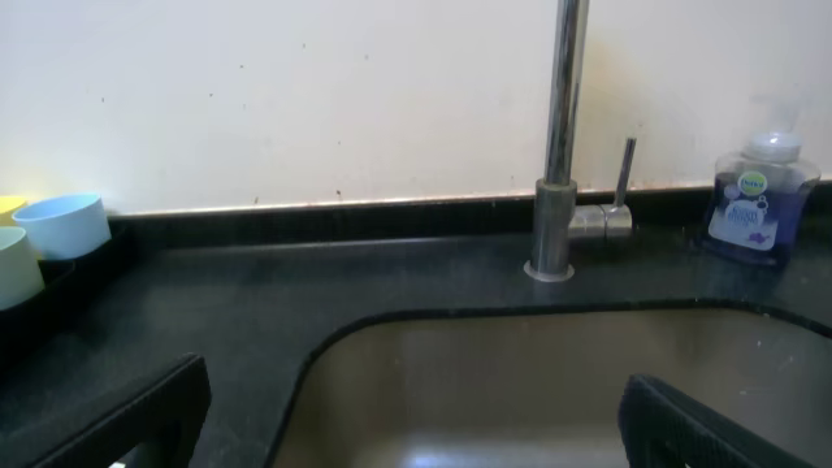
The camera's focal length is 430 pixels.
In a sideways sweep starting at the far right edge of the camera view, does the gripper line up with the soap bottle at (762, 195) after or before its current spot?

Before.

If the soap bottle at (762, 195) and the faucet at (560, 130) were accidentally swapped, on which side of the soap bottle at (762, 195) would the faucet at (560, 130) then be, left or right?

Right.

